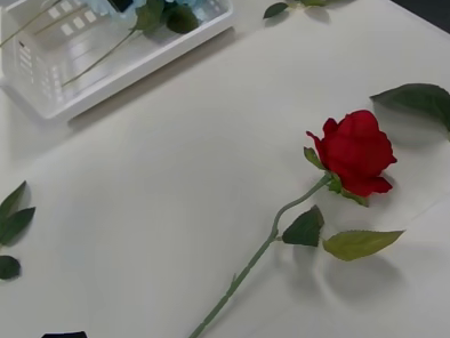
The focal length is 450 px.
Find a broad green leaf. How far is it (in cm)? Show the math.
Pixel: (345, 244)
Endpoints: (323, 246), (387, 246)
Apparent size = 387 - 323 = 64 px
Real size ~ 5.6 cm
Depth = focal length * real size / apparent size = 450 * 5.6 / 64 = 39.4 cm
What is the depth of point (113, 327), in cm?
45.2
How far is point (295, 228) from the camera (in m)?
0.401
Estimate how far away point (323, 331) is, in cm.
38.7
